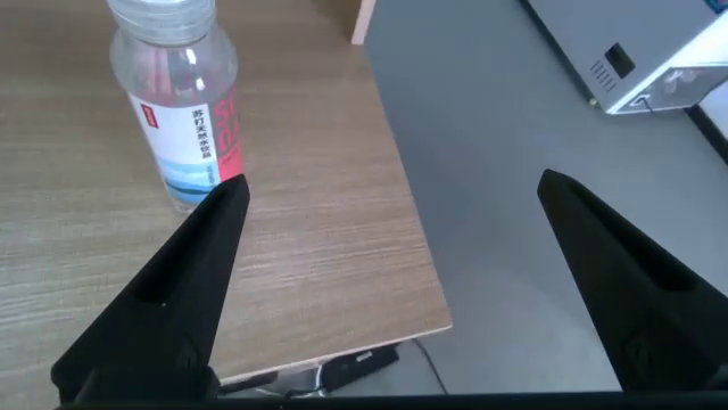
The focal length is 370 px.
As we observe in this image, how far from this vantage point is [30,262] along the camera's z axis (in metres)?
0.262

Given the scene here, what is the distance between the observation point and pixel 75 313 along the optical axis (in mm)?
257

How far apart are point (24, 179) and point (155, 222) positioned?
0.333 ft

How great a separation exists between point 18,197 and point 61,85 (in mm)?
111

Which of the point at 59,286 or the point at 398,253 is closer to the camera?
the point at 59,286

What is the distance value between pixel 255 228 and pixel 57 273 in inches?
5.59

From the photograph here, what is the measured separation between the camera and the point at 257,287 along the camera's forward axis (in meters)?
0.300

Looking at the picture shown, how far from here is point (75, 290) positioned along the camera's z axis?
26.3cm

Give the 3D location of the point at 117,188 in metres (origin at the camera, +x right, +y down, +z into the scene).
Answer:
(-0.200, -0.013, 0.302)

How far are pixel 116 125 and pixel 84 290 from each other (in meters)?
0.146

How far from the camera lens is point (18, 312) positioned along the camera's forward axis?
0.248 meters

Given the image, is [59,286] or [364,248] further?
[364,248]

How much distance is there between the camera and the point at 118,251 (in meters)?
0.282

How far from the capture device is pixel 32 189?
0.930 ft

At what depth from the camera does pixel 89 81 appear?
0.336 m

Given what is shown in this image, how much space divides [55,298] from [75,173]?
101 mm

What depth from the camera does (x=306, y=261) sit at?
32.1 cm

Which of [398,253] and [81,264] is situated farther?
[398,253]

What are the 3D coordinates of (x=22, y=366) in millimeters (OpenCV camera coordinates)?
(-219, 104, 237)

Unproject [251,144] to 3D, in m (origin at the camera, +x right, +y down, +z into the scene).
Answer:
(-0.105, -0.057, 0.355)

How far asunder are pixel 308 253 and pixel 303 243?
11 millimetres
